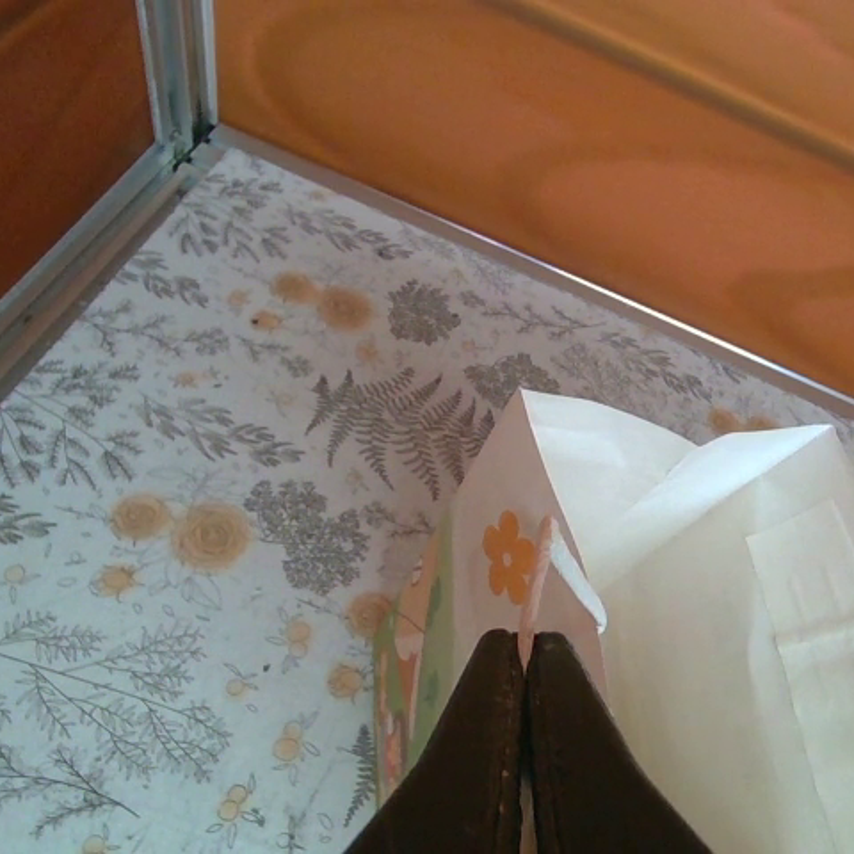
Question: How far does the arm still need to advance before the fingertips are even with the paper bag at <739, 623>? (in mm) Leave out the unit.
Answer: 119

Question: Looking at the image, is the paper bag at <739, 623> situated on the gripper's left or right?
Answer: right

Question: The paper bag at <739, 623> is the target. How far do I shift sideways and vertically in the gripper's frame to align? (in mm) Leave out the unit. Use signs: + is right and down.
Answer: [79, 101]

